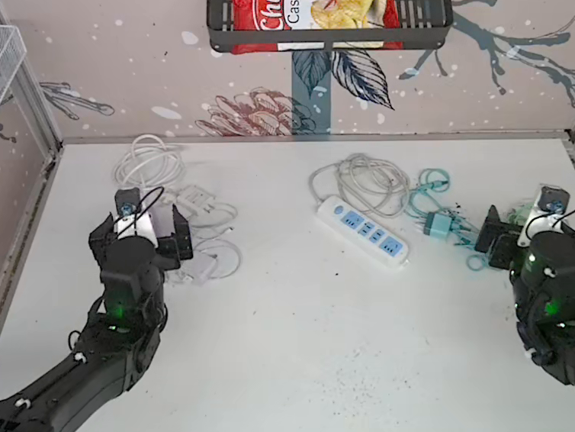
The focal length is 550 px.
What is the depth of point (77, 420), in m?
0.534
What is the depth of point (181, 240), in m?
0.810
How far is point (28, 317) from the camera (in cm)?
96.1
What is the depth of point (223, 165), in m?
1.205
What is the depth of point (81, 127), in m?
1.266
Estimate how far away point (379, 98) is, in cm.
123.6
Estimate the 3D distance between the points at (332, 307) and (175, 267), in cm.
30.5
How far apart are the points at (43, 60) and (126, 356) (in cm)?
75.1
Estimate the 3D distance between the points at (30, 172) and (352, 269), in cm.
73.6
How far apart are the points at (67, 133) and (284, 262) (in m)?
0.626
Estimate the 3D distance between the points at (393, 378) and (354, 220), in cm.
30.2
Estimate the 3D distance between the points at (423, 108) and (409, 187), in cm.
21.3
